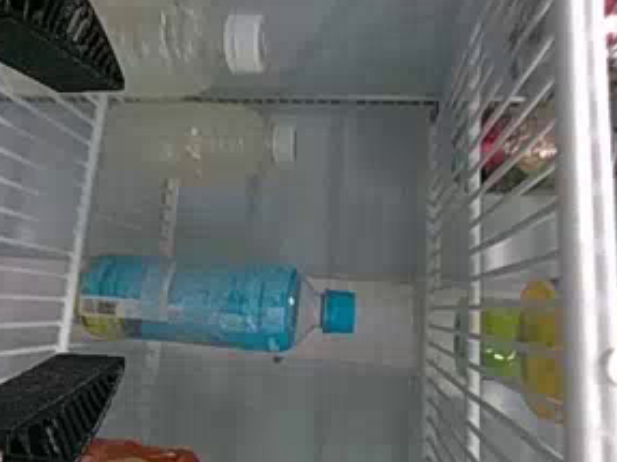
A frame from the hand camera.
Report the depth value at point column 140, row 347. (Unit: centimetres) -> Approx. 47.0 centimetres.
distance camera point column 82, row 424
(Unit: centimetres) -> Approx. 15.4 centimetres.
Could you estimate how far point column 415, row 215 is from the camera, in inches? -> Approx. 19.8 inches.
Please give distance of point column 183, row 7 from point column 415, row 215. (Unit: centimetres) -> Approx. 34.1 centimetres.
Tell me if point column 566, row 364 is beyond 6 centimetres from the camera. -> Yes.
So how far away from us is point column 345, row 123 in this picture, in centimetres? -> Approx. 51.8 centimetres.
